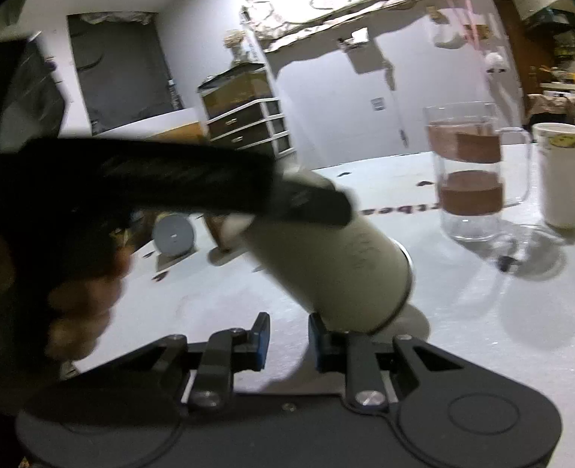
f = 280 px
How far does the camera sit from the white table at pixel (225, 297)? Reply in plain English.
By my estimate, the white table at pixel (225, 297) is 28 centimetres from the camera.
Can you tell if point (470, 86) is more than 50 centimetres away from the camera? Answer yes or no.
yes
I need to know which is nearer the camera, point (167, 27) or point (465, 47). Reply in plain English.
In the comparison between point (167, 27) and point (465, 47), the closer to the camera is point (465, 47).
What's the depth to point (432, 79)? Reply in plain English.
Looking through the camera, point (432, 79) is about 91 centimetres away.
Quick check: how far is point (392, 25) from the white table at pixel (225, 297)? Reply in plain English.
The segment joining point (392, 25) and the white table at pixel (225, 297) has a length of 120 centimetres.
